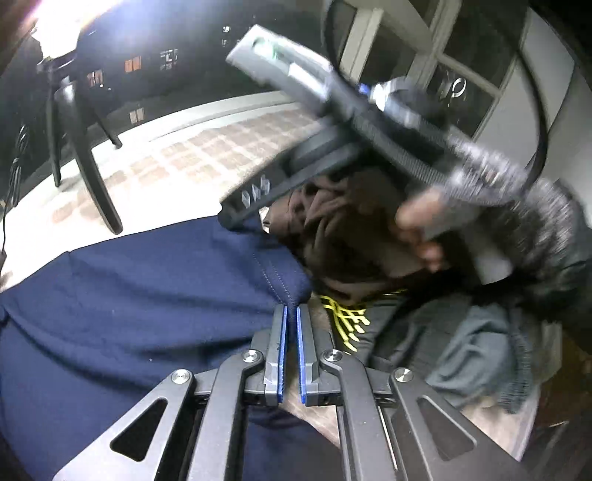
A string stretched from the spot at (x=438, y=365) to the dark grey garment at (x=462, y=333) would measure 2.6cm.
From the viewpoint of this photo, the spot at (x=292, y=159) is 9.7cm away.
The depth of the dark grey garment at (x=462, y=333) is 11.0cm.
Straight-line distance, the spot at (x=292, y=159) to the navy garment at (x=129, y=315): 13.2cm.
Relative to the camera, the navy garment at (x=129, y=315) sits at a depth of 11.2cm.
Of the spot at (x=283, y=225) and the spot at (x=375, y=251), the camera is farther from the spot at (x=283, y=225).
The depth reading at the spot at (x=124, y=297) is 11.7cm.
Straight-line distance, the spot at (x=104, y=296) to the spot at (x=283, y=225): 13.8cm.
